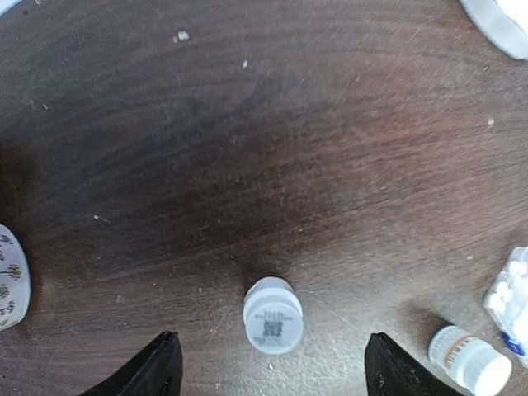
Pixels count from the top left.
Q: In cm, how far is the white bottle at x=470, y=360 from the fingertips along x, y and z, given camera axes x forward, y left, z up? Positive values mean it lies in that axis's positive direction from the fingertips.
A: (2.7, -11.9, -4.0)
